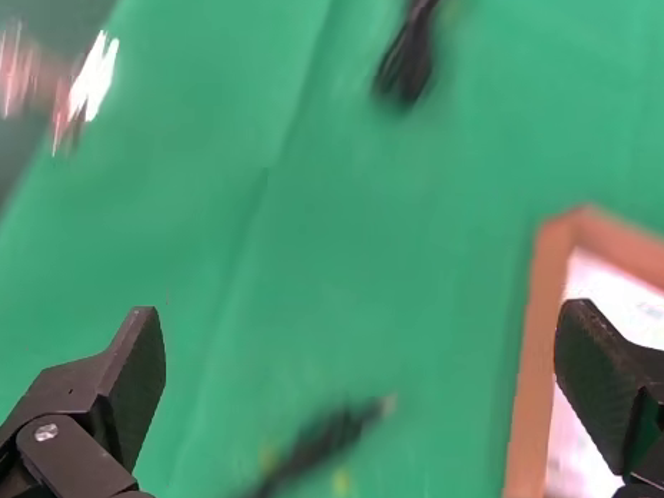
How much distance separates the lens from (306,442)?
17.62 inches

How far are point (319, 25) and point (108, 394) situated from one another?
53.7cm

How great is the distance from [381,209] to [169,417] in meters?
0.25

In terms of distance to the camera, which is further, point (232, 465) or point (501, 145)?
point (501, 145)

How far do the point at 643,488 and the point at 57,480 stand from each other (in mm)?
82

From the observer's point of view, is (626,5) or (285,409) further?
(626,5)

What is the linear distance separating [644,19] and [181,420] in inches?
27.16

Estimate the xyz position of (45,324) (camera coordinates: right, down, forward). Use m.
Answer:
(-0.195, 0.051, 0.416)

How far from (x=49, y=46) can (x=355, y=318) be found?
322 millimetres

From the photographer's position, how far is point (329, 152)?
0.55 m

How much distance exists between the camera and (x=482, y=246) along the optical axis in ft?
1.87

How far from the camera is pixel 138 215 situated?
470 millimetres

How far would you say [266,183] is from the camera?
20.34 inches

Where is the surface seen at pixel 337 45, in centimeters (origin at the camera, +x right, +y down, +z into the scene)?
(0.4, -18.8, 59.0)

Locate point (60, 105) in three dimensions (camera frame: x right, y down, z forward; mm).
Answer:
(-208, -110, 479)

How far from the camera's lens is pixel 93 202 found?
0.46 metres

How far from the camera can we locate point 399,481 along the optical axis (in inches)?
18.11

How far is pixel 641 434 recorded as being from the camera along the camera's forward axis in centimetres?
11.3

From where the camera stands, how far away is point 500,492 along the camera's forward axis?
0.48 m

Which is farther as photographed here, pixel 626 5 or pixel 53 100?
pixel 626 5

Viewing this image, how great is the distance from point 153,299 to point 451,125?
1.073 feet
